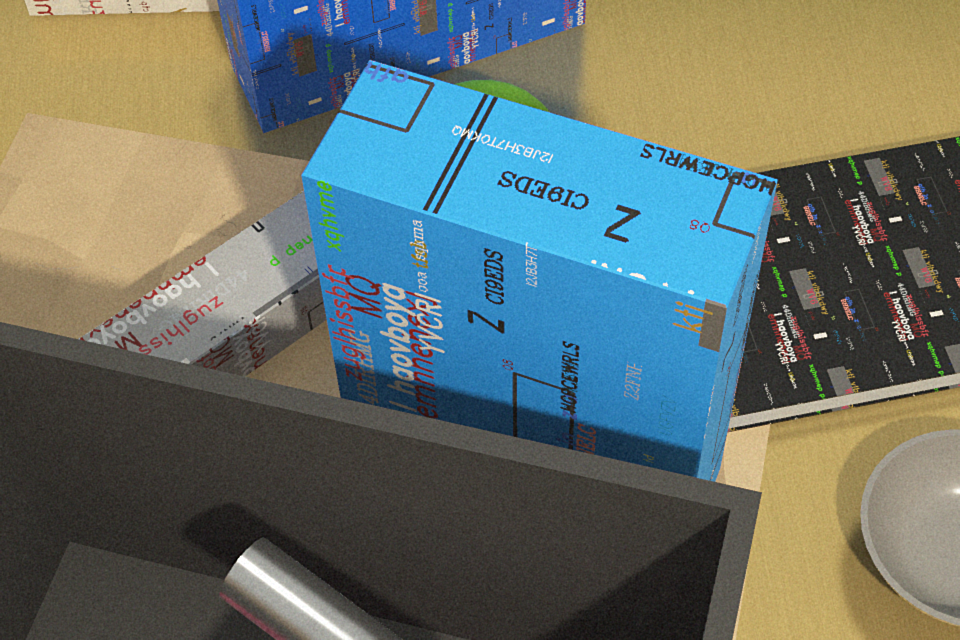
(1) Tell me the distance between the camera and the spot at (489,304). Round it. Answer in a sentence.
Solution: Looking through the camera, the spot at (489,304) is about 62 cm away.
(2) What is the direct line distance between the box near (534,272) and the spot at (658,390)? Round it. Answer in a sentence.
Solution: The box near (534,272) and the spot at (658,390) are 7 cm apart.
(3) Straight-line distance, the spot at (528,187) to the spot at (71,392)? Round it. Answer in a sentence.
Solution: Going straight from the spot at (528,187) to the spot at (71,392) covers 19 cm.
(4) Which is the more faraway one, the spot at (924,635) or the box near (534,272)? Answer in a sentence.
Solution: From the camera's viewpoint, the farther of the spot at (924,635) and the box near (534,272) is the spot at (924,635).
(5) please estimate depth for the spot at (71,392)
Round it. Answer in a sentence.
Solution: Looking through the camera, the spot at (71,392) is about 63 cm away.
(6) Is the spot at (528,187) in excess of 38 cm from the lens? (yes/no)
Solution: yes
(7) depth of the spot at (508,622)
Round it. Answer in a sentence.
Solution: The distance between the lens and the spot at (508,622) is 70 cm.
